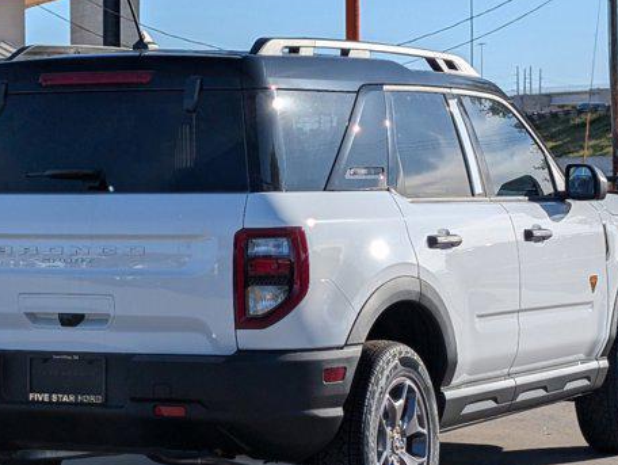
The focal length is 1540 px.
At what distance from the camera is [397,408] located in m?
6.26

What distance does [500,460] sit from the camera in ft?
27.2

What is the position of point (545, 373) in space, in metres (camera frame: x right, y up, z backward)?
(1.14, -0.68, -7.48)

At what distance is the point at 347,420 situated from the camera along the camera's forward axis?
19.6ft

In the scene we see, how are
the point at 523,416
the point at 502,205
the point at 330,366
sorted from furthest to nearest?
the point at 523,416 → the point at 502,205 → the point at 330,366

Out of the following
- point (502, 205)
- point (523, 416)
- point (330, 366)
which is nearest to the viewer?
point (330, 366)

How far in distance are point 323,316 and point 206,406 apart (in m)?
0.54

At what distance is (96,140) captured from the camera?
19.8 feet

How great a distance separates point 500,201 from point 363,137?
3.71ft

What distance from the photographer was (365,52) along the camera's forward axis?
683 cm

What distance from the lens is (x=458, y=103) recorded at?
7.19 m

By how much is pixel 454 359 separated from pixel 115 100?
6.07ft

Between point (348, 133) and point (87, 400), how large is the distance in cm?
152

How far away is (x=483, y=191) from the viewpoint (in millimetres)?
7172

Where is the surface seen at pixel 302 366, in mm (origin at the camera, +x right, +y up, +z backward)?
(-22, -491, -5640)

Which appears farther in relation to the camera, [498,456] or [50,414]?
[498,456]

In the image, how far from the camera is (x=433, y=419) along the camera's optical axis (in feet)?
21.2

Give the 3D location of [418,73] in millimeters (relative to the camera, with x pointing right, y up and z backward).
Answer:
(484, 703, -6878)

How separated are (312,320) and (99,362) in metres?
0.83

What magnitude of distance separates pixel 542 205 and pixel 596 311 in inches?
27.3

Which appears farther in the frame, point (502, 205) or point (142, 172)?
point (502, 205)

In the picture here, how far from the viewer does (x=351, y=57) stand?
6.51m

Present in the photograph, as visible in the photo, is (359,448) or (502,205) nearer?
(359,448)
